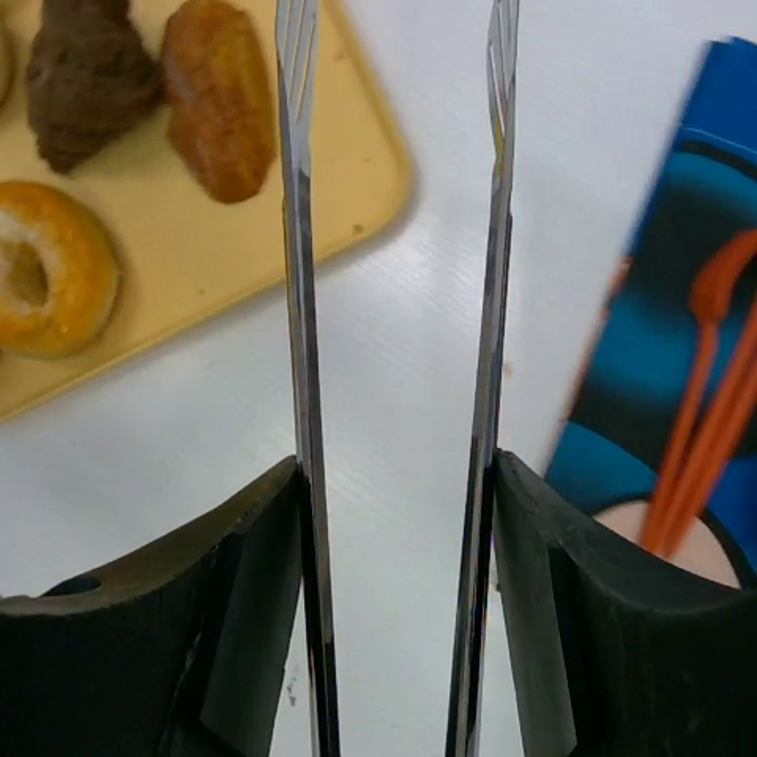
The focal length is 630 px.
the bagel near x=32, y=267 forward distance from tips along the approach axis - 18.4 cm.
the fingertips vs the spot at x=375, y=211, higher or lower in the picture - Lower.
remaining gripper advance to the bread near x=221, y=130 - 21.6 cm.
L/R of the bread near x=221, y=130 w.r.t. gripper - Left.
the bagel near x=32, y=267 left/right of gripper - Left.
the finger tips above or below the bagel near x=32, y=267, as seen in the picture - Below.
